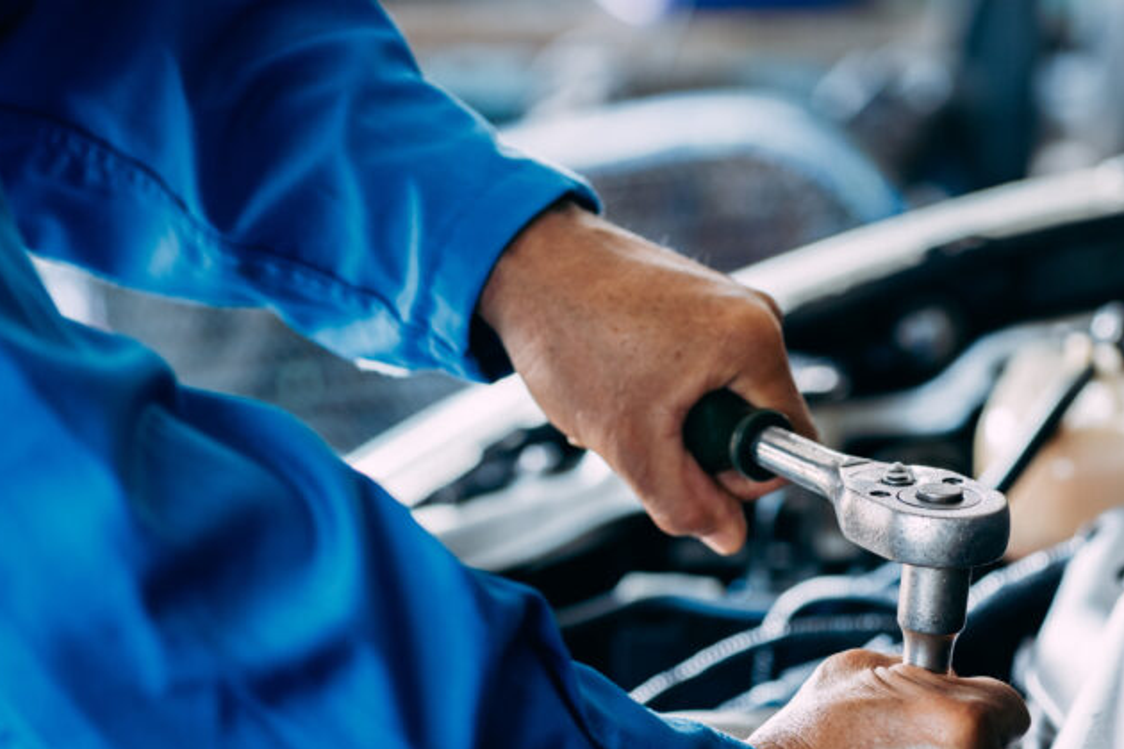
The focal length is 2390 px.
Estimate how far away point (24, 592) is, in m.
0.82
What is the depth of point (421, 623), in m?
0.85
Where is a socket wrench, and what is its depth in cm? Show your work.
Pixel: (871, 514)
Endpoints: (700, 400), (971, 580)
Span in pixels = √((971 - 700)² + (580 - 400)²) = 325 px
Actual span ≈ 13.0 cm
Depth = focal length · actual span / span in pixels = 2390 · 13.0 / 325 = 95.6 cm
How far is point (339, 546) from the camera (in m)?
0.85
